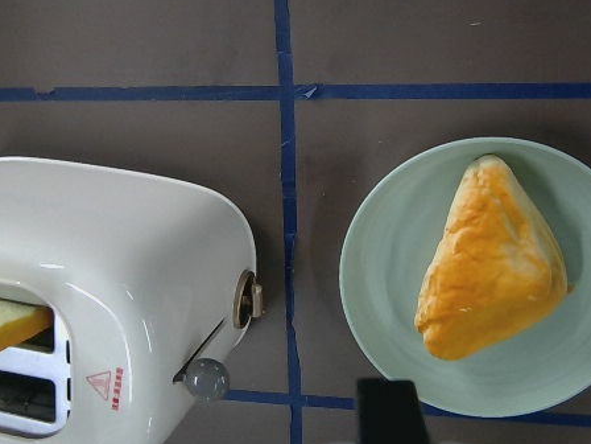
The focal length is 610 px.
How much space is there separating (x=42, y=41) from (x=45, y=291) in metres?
0.223

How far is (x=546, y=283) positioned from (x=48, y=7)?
0.387 metres

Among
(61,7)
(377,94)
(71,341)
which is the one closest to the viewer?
(71,341)

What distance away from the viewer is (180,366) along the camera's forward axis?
337 millimetres

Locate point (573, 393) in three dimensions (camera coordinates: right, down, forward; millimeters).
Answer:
(190, 117, 409)

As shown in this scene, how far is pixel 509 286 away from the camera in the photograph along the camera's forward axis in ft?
1.207

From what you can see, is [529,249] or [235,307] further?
[235,307]

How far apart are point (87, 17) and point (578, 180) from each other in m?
0.351

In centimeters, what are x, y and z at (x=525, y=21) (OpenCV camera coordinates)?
(14.4, -12.6, 36.8)

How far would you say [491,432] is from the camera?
46.0 centimetres

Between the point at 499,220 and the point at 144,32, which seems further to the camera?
the point at 144,32

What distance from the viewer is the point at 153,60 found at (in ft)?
1.421

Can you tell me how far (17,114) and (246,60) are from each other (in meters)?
0.184

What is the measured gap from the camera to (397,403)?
142mm

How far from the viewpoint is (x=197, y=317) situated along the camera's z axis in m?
0.352

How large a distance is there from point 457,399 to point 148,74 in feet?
1.048

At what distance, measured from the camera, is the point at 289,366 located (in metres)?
0.483

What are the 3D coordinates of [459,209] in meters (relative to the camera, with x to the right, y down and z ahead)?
(0.104, -0.008, 0.379)

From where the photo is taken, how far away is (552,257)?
0.373m

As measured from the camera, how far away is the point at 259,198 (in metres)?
0.446

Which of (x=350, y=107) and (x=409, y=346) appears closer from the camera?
(x=350, y=107)

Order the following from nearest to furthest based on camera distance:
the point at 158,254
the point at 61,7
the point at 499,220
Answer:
the point at 158,254, the point at 499,220, the point at 61,7

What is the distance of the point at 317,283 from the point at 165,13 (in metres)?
0.219
